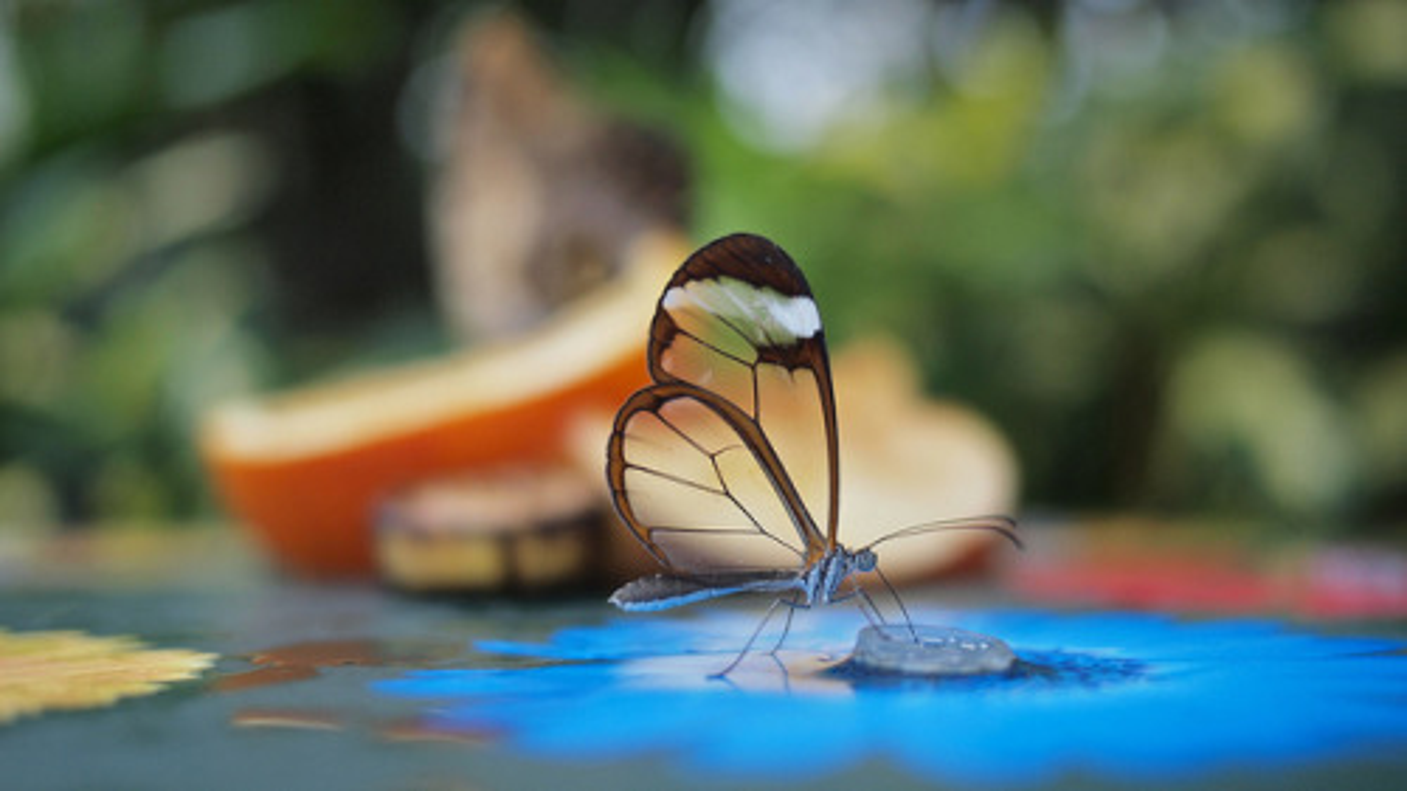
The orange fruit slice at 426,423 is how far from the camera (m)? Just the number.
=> 0.250
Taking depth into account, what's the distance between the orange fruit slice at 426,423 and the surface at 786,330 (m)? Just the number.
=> 0.091
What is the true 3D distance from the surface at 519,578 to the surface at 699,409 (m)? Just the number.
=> 0.057
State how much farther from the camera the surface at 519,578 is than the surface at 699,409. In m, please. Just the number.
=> 0.051
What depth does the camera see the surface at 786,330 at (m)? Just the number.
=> 0.169
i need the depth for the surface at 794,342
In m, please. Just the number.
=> 0.170
